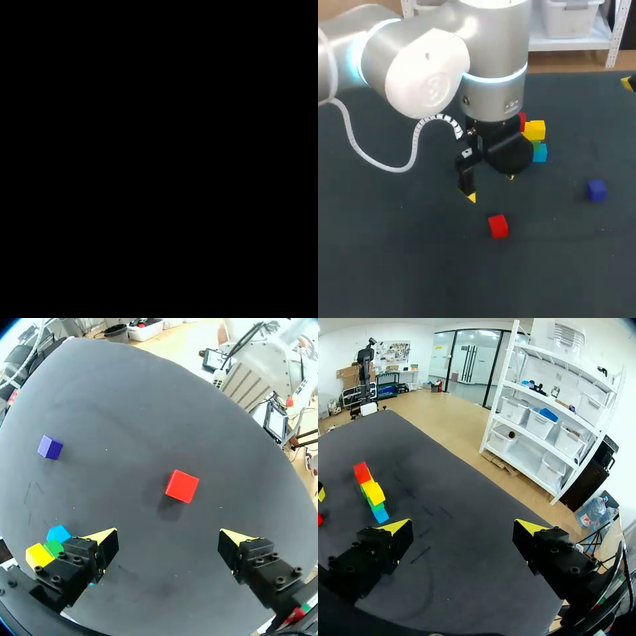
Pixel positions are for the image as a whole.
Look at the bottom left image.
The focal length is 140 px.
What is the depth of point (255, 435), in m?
0.191
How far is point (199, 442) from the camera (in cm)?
18.8
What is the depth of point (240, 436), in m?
0.190
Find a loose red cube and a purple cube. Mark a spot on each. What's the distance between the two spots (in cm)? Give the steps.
Loose red cube: at (181, 485), depth ≈ 15.7 cm
Purple cube: at (49, 447), depth ≈ 15.3 cm
Difference in the image plane ≈ 20.6 cm
Depth difference = 15.7 − 15.3 = 0.4 cm
Total distance = √(difference in the image plane² + depth difference²) = √(20.6² + 0.4²) = 20.6 cm
